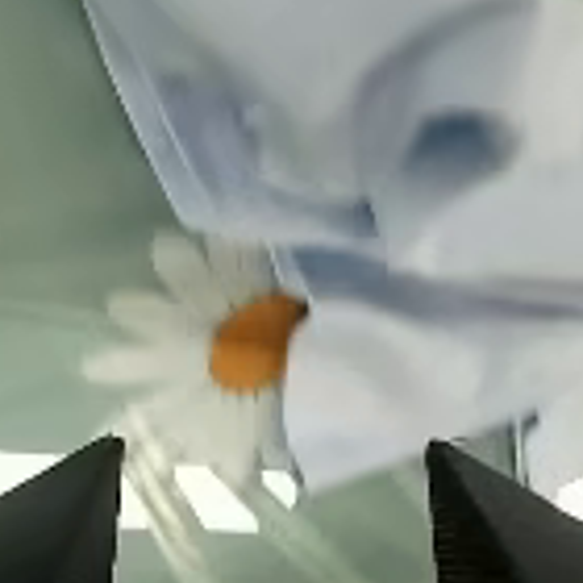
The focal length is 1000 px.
<question>Is the spot at pixel (151, 72) farther from the camera than the spot at pixel (264, 389), or is it the other way around? Answer in a sentence.</question>
<answer>That would be the spot at pixel (264, 389).</answer>
<question>What's the camera's distance to the spot at pixel (135, 243), in millimeters? Tell me briefly.</question>
<answer>Maybe 273 mm.</answer>
<question>How far is the spot at pixel (443, 293) from me, looking through this camera, in millimeters? Tell me briefly.</question>
<answer>Around 359 mm.</answer>
<question>Between the spot at pixel (251, 372) and the spot at pixel (60, 43), which is at greater depth? Answer in a sentence.</question>
<answer>The spot at pixel (251, 372) is farther.</answer>
<question>Is it more than 500 mm from the camera to the spot at pixel (406, 239)? True or false?</question>
<answer>False.</answer>
